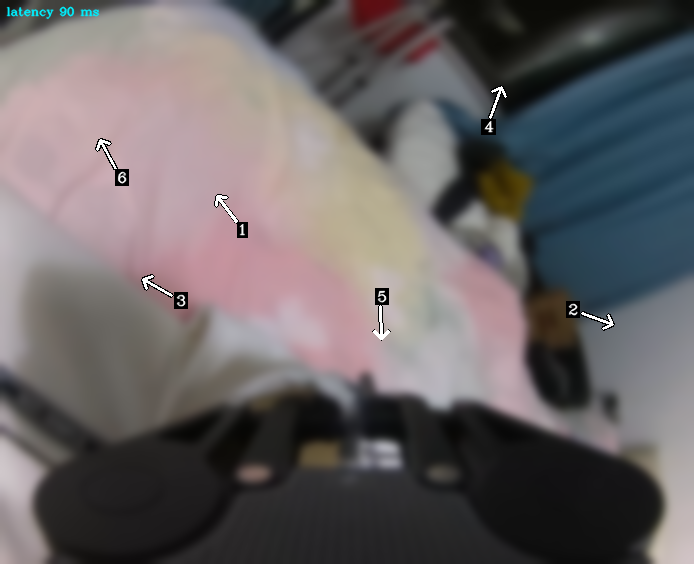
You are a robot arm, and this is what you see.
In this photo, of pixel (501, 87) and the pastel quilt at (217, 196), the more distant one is pixel (501, 87).
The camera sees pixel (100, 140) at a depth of 16.4 cm.
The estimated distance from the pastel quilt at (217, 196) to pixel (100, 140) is 11.0 cm.
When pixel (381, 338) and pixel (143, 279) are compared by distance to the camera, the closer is pixel (143, 279).
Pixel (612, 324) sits 153.0 cm from the camera.
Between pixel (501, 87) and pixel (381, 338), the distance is 149.8 cm.
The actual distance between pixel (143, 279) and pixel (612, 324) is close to 220.4 cm.
